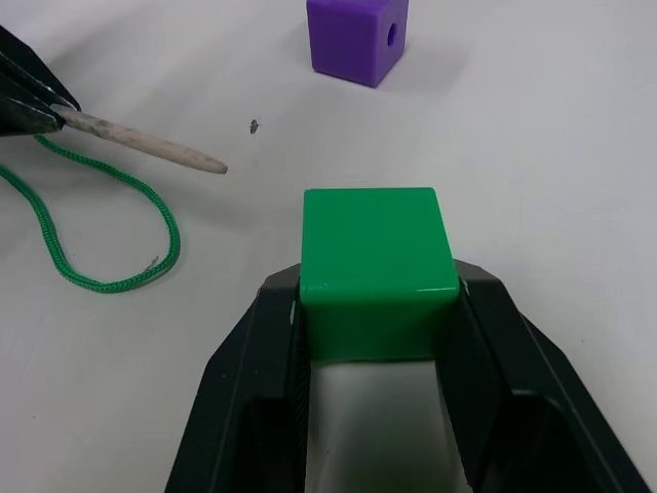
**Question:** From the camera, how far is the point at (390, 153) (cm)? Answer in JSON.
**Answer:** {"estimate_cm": 13.0}

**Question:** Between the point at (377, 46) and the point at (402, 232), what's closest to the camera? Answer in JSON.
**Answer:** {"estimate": "point at (402, 232)"}

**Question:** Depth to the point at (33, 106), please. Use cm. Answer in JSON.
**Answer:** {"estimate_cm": 10.1}

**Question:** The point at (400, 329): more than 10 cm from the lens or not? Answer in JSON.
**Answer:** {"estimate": false}

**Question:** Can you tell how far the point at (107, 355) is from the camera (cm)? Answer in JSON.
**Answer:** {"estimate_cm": 9.6}

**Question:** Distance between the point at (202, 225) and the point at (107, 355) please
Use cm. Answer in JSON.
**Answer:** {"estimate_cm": 4.1}

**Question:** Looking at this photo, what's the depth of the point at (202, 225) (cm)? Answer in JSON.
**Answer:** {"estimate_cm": 11.5}

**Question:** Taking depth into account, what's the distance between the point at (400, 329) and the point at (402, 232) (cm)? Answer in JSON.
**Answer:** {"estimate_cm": 1.9}

